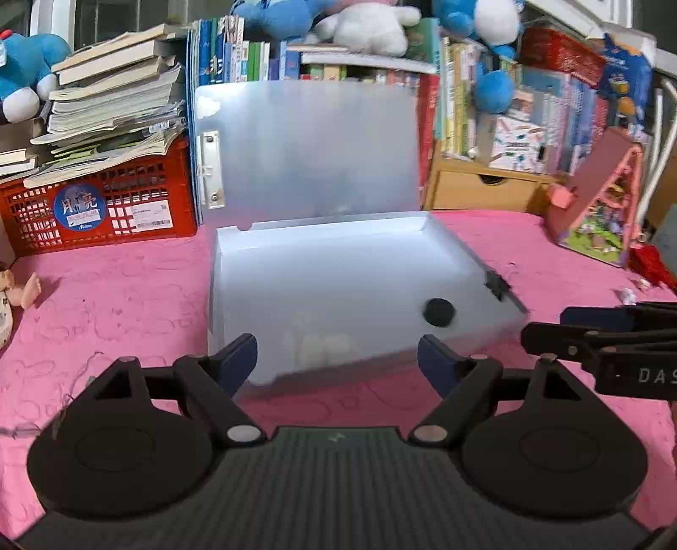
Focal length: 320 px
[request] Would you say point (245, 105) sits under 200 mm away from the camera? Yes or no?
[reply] No
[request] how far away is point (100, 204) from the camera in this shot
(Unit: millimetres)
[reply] 359 mm
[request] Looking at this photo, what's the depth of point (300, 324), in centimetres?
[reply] 29.8 cm
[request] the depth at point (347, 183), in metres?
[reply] 0.446 m
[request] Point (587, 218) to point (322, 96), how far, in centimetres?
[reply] 50.1 cm
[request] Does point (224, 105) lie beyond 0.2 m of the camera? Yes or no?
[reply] Yes
